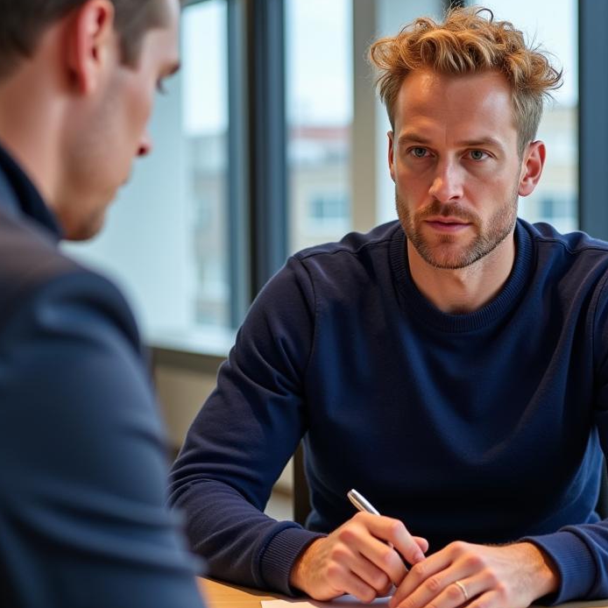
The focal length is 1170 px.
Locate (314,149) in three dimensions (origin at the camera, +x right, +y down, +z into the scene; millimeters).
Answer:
(57, -863, 6557)

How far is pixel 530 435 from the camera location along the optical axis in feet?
5.42

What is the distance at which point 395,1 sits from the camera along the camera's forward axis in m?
5.89

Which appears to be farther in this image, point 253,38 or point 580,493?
point 253,38

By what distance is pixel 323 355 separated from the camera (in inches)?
67.6

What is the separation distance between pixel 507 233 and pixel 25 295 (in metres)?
1.24

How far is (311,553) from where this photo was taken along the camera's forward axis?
1360mm

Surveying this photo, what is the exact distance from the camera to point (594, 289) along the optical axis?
1714mm

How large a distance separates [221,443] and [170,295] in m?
5.63

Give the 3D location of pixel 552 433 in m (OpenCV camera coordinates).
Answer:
(0.36, 0.19, 1.66)

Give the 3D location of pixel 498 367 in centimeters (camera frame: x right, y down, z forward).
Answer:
(28, 9, 170)

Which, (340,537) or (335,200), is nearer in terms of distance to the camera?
(340,537)

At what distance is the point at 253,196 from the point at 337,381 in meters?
3.85

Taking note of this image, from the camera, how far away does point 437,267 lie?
69.0 inches

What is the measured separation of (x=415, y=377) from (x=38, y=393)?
113 centimetres

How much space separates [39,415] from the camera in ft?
1.99

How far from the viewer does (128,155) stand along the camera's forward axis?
33.8 inches

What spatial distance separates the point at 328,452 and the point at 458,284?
0.32 metres

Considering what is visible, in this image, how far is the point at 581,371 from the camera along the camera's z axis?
1681 millimetres

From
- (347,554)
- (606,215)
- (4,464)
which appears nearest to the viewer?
(4,464)

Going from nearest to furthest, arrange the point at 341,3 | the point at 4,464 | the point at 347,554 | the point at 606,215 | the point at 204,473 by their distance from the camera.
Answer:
the point at 4,464, the point at 347,554, the point at 204,473, the point at 606,215, the point at 341,3

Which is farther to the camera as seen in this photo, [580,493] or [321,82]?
[321,82]

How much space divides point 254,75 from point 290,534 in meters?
4.25
